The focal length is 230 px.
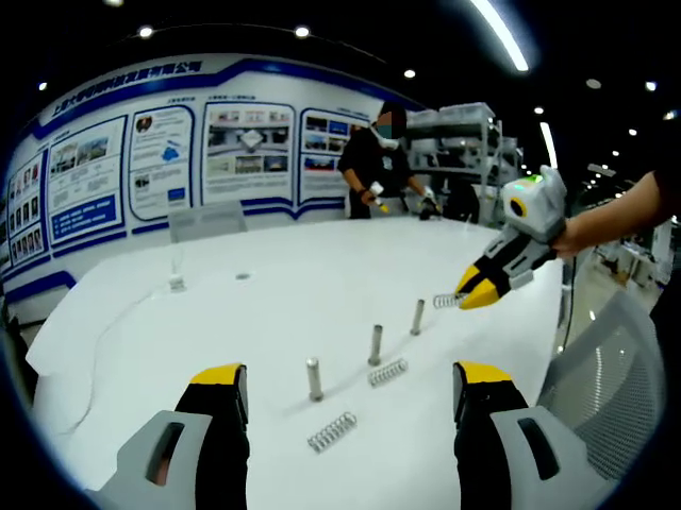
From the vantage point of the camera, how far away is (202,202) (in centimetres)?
175.3

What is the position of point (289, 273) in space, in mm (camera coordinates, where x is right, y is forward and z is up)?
(-143, 553, -34)

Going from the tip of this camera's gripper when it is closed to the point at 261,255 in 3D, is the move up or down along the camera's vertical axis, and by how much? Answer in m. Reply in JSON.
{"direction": "up", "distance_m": 0.072}

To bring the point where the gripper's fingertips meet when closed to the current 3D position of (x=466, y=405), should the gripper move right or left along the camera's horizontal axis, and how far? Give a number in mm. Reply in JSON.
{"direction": "right", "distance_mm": 43}

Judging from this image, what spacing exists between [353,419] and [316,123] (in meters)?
2.61

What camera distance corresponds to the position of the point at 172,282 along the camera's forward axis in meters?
0.39

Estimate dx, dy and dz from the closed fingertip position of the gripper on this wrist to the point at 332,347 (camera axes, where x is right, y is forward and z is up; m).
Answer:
(-0.024, 0.184, -0.065)

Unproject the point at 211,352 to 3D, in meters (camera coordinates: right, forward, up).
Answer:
(-0.196, 0.262, -0.133)

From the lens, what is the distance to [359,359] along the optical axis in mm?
279

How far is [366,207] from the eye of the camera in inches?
60.68

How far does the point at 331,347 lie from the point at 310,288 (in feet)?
0.64

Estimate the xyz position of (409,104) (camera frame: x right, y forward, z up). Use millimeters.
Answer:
(962, 2804, 2415)

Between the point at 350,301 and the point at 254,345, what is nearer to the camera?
the point at 254,345

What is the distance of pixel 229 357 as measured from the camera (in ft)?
0.85

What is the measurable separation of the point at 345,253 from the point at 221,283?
15.27 inches

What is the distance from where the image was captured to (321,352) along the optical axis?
0.29 metres

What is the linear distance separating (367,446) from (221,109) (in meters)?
2.44

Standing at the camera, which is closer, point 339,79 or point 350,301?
point 350,301

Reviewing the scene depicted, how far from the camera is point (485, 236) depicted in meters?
1.11

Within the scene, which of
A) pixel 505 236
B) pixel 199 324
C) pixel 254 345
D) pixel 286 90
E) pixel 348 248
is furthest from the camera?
pixel 286 90

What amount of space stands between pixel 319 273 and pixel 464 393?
50.0 cm

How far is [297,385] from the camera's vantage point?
0.23 m

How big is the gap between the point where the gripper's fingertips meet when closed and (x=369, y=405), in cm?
13.7

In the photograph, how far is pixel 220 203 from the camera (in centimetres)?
103.6

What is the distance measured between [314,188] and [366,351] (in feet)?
7.66

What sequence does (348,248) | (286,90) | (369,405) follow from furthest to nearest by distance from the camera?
(286,90) > (348,248) > (369,405)
